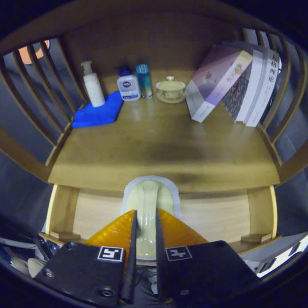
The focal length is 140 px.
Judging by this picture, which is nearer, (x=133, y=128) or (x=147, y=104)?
(x=133, y=128)

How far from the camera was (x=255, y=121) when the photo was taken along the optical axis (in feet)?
0.921

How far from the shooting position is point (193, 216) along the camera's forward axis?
0.302 meters

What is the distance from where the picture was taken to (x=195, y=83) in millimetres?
327

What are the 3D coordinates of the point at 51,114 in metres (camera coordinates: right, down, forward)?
(-0.259, -0.118, 0.264)

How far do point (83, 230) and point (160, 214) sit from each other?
1.052ft

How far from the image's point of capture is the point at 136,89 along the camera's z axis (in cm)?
36.8

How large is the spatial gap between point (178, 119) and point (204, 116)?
6.8cm

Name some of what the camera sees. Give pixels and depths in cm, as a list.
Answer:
- open drawer [212,216]: 29.5 cm
- lid [170,84]: 33.5 cm
- white pump bottle [94,85]: 33.6 cm
- thin blue-green bottle [144,80]: 34.8 cm
- blue cap [123,71]: 31.2 cm
- blue cloth [97,113]: 34.9 cm

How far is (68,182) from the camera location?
253 mm

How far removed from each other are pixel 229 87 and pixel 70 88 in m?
0.440

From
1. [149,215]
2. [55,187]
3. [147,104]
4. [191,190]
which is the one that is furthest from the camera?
[147,104]

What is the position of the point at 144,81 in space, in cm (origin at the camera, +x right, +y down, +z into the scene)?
(-2.6, -24.7, 35.1)

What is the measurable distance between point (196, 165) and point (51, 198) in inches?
13.13

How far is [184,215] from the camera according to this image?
30.5 cm

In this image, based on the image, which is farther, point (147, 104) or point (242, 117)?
point (147, 104)

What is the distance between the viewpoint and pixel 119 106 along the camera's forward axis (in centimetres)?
38.7

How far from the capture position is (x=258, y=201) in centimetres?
25.1
